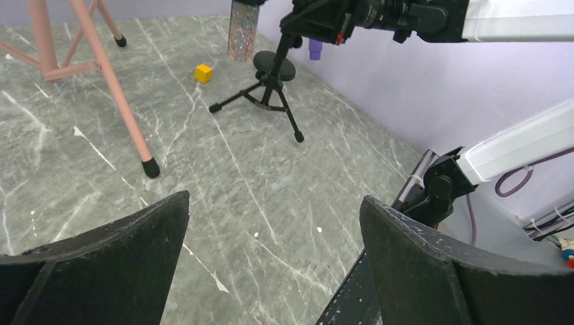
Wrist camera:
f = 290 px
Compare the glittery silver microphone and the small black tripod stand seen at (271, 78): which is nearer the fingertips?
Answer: The glittery silver microphone.
